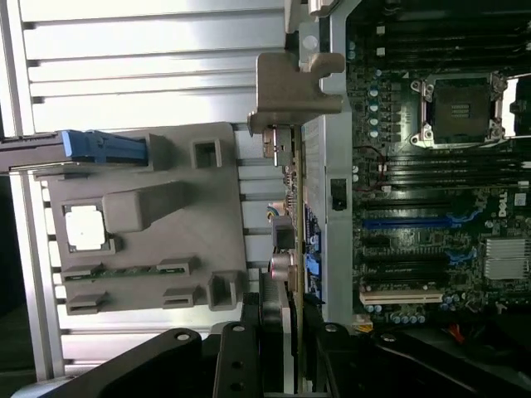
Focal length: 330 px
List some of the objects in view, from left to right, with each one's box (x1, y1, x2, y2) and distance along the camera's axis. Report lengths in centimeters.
- computer motherboard: [346, 6, 531, 325], 34.1 cm
- silver heatsink: [485, 238, 531, 280], 34.7 cm

